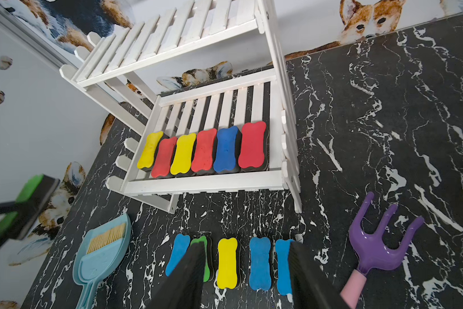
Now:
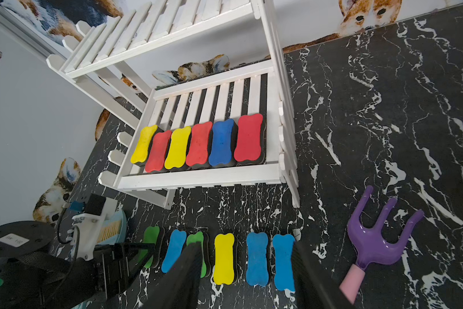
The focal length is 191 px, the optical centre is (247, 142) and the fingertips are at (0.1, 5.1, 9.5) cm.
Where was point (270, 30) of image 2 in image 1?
[273, 42]
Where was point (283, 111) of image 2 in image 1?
[285, 119]
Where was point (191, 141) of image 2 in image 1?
[196, 147]
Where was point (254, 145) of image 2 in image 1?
[258, 152]
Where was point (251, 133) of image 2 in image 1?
[254, 141]
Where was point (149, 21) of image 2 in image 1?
[157, 34]
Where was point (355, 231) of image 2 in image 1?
[356, 237]
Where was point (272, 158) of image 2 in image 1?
[275, 164]
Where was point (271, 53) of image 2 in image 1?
[274, 62]
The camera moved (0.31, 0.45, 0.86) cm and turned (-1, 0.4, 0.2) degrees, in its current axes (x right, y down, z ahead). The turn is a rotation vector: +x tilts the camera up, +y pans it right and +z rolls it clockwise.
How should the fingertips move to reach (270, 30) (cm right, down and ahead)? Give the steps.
In image 1: (273, 42)
Lens distortion: small
With the camera's turn undone = (273, 42) rotated by (1, -0.4, -0.2) degrees = (272, 38)
Shift in y = 38 - 30 = 8 px, too small to triangulate
Depth by eye ~ 21.3 cm
Right of the camera ~ 2.7 cm
Down from the camera ~ -11.7 cm
Offset = (right, down, depth) - fingertips = (2.7, -11.7, 21.3) - (0.1, 5.1, 9.5) = (2.6, -16.8, 11.8) cm
Would the fingertips close on that exact spot? no
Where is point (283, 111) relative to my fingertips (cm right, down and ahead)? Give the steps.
In image 1: (285, 119)
Lens distortion: small
With the camera's turn undone = (285, 119) rotated by (1, -0.4, -0.2) degrees = (284, 116)
Shift in y = 116 - 111 = 5 px, too small to triangulate
Depth by eye ~ 25.6 cm
Right of the camera ~ 4.9 cm
Down from the camera ~ -4.0 cm
Offset = (right, down, depth) - fingertips = (4.9, -4.0, 25.6) - (0.1, 5.1, 9.5) = (4.8, -9.1, 16.1) cm
Would the fingertips close on that exact spot? no
